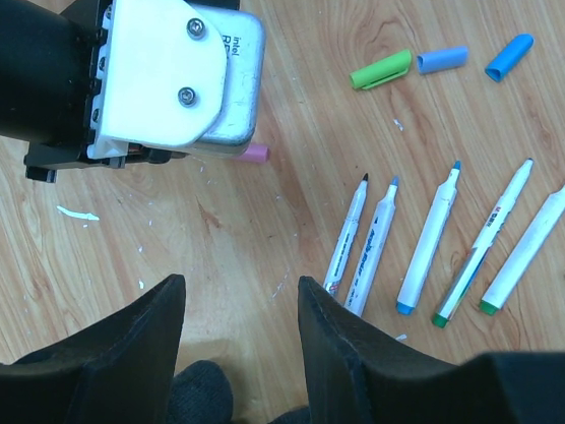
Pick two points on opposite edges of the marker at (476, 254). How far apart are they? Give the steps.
Actual span ≈ 13.0 cm
Endpoints: (437, 326), (530, 158)
Span in pixels = √((530 − 437)² + (326 − 158)²) = 192 px
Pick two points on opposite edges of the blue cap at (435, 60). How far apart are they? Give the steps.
Actual span ≈ 3.3 cm
Endpoints: (417, 64), (468, 54)
Span in pixels = √((468 − 417)² + (64 − 54)²) = 52 px
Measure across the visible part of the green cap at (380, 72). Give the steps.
Actual span ≈ 4.3 cm
Endpoints: (351, 85), (411, 59)
Span in pixels = √((411 − 351)² + (85 − 59)²) = 65 px
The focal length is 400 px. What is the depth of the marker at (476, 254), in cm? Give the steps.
Depth = focal length × actual span ÷ span in pixels = 400 × 13.0 ÷ 192 = 27.1 cm
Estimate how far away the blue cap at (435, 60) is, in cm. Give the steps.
Depth = focal length × actual span ÷ span in pixels = 400 × 3.3 ÷ 52 = 25.4 cm
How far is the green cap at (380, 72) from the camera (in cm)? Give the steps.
Depth = focal length × actual span ÷ span in pixels = 400 × 4.3 ÷ 65 = 26.5 cm
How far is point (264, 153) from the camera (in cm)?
27.8
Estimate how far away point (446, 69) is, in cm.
27.2
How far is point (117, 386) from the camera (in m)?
0.078
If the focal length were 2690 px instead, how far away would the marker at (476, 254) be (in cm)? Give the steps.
Depth = focal length × actual span ÷ span in pixels = 2690 × 13.0 ÷ 192 = 182.1 cm
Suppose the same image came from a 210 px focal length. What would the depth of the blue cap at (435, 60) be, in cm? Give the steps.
Depth = focal length × actual span ÷ span in pixels = 210 × 3.3 ÷ 52 = 13.3 cm
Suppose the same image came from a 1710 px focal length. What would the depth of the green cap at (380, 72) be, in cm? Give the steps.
Depth = focal length × actual span ÷ span in pixels = 1710 × 4.3 ÷ 65 = 113.1 cm
